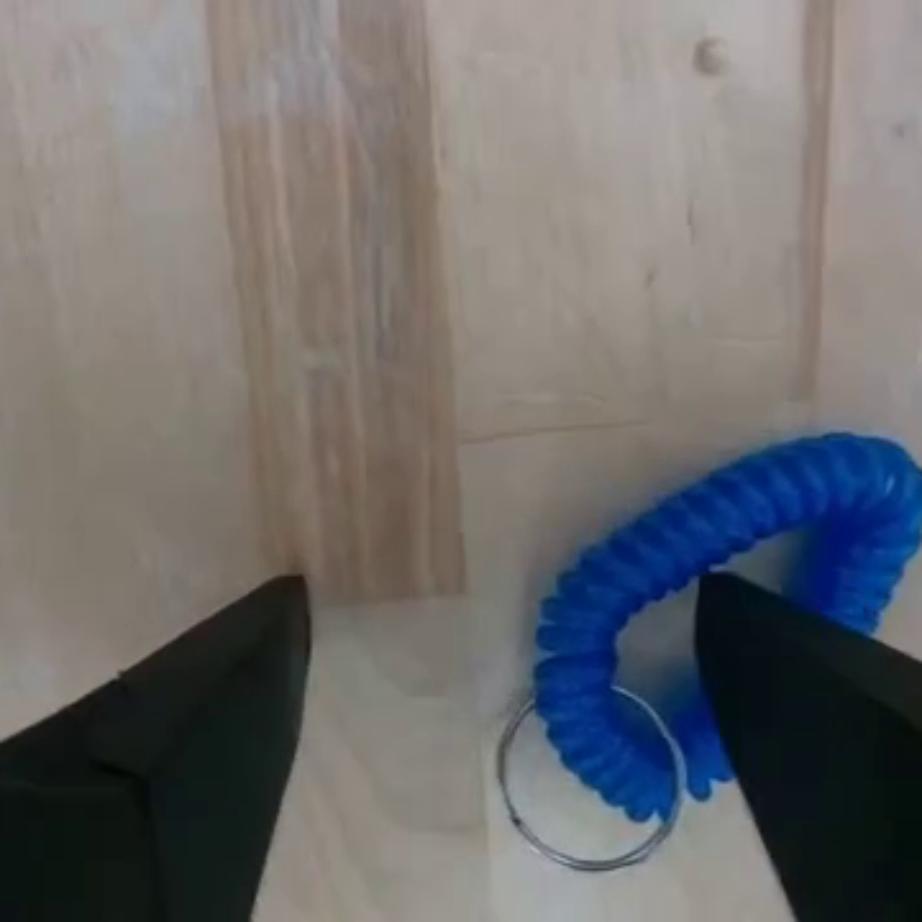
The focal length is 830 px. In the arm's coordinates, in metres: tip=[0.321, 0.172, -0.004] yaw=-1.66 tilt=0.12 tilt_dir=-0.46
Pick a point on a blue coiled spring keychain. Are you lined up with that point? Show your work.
Blue coiled spring keychain: pixel (697, 528)
Going straight down, the gripper lands at: (495, 607)
Error right in the picture ≈ 0.022 m
Error up in the picture ≈ 0.014 m
Picture right, in the arm's axes = (cos(yaw), sin(yaw)) = (cos(-1.66), sin(-1.66)) = (-0.089, -0.996)
Picture up, in the arm's axes = (-sin(yaw), cos(yaw)) = (0.996, -0.089)
Move = error right * picture right + error up * picture up = 0.022 * (-0.089, -0.996) + 0.014 * (0.996, -0.089) = (0.012, -0.023) m
Target = tip + move = (0.321, 0.172) + (0.012, -0.023) = (0.333, 0.149) m
Distance to move = sqrt(0.012^2 + (-0.023)^2) = 0.026 m
Lined up (within 0.02 m)? 0.026 >= 0.02, so no
